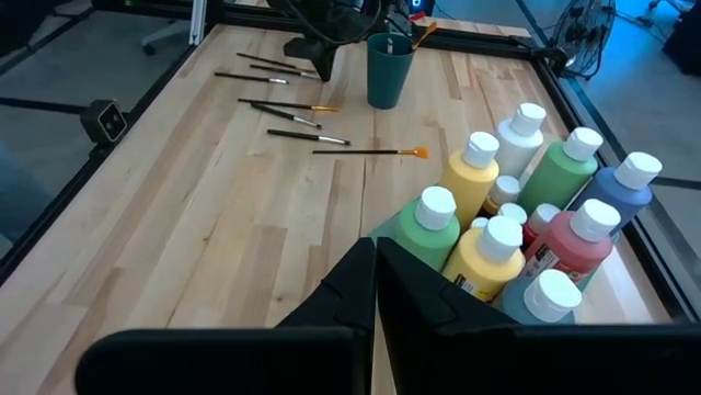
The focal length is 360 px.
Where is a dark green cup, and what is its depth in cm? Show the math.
Location: (388, 66)
Endpoints: (389, 33), (389, 108)
Size in pixels = 108 - 33 = 75 px
True size ≈ 11.9 cm
Distance = focal length × true size / size in pixels = 360 × 11.9 / 75 = 57.1 cm
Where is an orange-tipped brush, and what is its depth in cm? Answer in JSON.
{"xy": [420, 151], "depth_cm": 55.7}
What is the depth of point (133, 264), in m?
0.387
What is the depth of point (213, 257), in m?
0.402
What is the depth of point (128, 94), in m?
1.962
